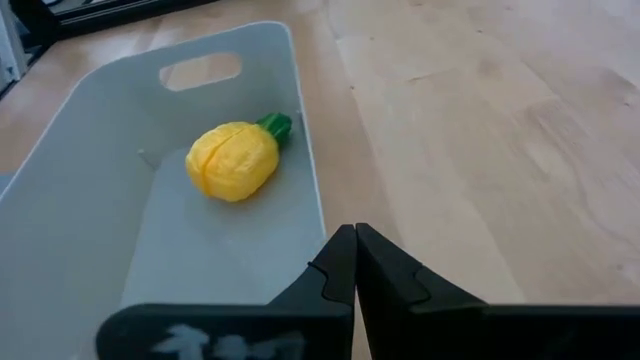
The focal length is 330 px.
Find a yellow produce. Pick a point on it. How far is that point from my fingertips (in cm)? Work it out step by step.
Where the fingertips would meet: at (352, 235), depth: about 10.9 cm
Yellow produce: at (232, 156), depth: about 19.6 cm
Forward = object depth - fingertip depth = 19.6 - 10.9 = 8.7 cm
Right of the fingertips: about -6.4 cm
Down from the fingertips: about -3.3 cm
Total distance = sqrt(forward^2 + right^2 + down^2) = sqrt(8.7^2 + (-6.4)^2 + (-3.3)^2) = 11.3 cm
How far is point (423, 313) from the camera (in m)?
0.05
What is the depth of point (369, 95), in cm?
27.1
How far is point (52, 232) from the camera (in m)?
0.16
